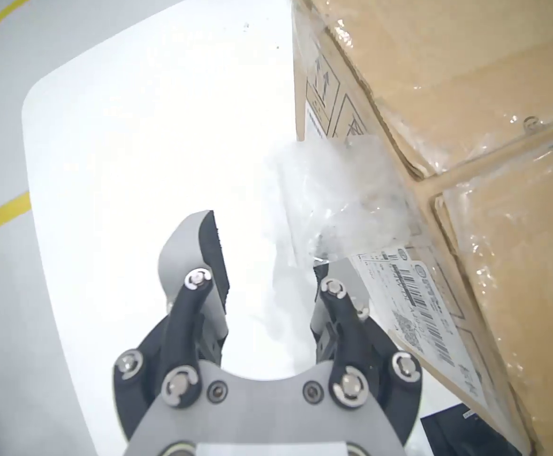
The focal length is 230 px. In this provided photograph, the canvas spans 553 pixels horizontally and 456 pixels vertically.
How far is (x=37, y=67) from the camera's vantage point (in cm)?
33.3

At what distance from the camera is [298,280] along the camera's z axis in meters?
0.246

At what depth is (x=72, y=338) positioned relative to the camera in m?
0.258

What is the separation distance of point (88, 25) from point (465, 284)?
22.92 inches

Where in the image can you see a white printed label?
(422,307)

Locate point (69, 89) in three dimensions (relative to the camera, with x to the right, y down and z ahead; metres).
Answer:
(-0.300, -0.201, 0.298)

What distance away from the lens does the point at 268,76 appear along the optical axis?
0.277m

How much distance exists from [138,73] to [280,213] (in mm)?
273

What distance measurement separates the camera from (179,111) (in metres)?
0.280

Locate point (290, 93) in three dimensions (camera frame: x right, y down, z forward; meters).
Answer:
(0.017, -0.162, 0.273)

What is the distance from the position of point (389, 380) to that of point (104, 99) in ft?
1.365

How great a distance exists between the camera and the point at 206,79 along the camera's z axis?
0.925 ft

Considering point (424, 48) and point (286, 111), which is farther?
point (286, 111)

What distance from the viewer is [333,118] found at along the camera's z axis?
5.24 inches

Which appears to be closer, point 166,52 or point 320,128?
point 320,128

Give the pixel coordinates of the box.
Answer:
(469, 100)

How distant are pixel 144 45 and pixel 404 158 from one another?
1.261ft

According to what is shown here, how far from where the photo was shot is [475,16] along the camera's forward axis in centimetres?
9.1

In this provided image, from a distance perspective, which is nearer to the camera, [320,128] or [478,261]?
[478,261]
